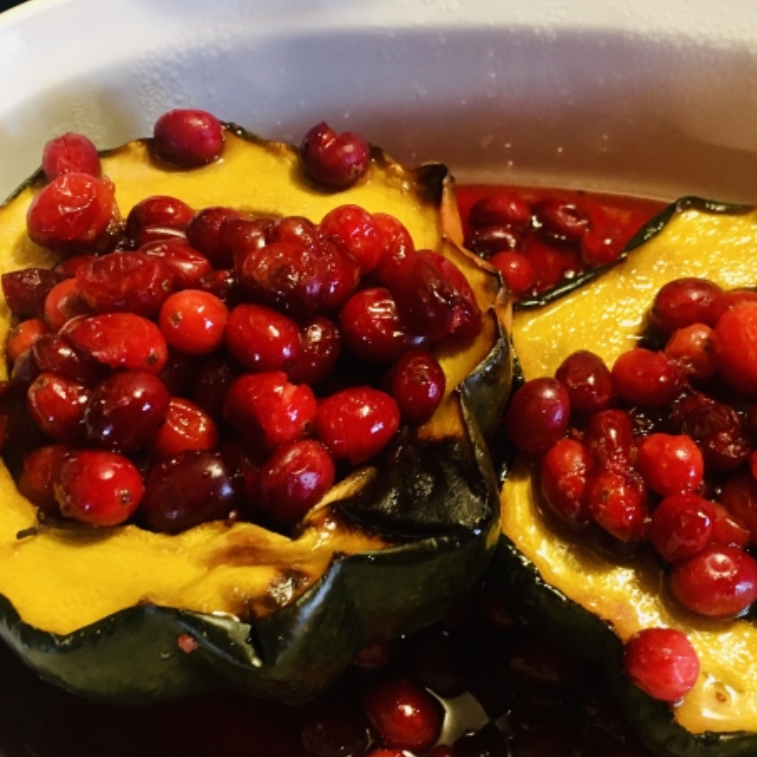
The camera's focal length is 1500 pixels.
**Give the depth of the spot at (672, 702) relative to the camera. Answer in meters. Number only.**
0.281

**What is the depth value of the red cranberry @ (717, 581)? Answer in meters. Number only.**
0.280

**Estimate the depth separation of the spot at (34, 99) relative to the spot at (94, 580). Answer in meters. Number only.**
0.083

